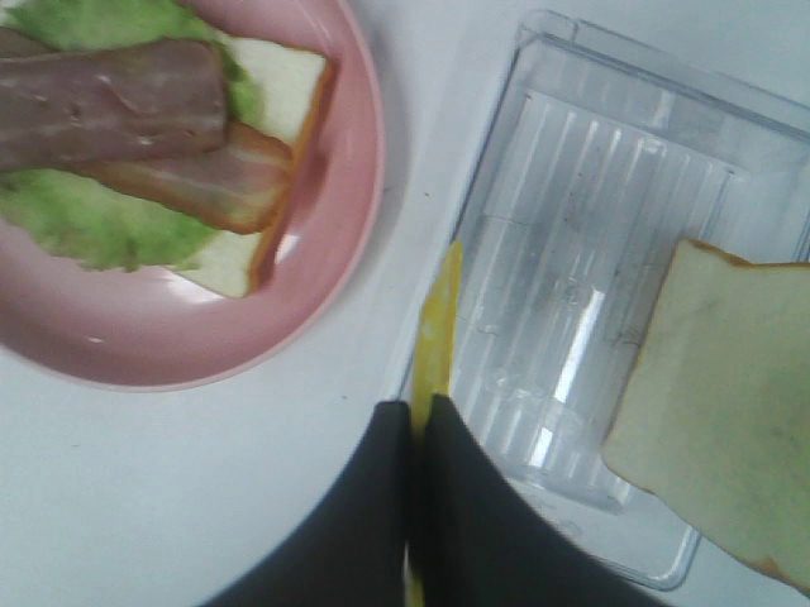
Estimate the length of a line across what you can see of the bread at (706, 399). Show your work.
Real size ≈ 11.5 cm
Opposite edges: (706, 245), (706, 536)
Apparent size = 536 - 245 = 291 px
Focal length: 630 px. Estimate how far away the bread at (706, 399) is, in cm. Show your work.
Depth = focal length * real size / apparent size = 630 * 11.5 / 291 = 24.9 cm
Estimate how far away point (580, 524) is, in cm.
29.8
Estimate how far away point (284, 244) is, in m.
0.278
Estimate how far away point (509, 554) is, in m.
0.069
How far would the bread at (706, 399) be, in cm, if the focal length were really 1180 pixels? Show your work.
Depth = focal length * real size / apparent size = 1180 * 11.5 / 291 = 46.6 cm
